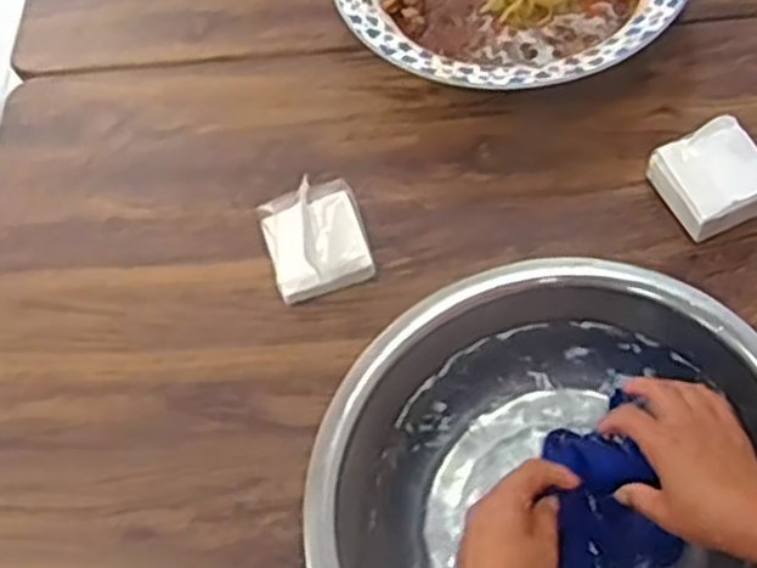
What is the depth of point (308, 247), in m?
0.848
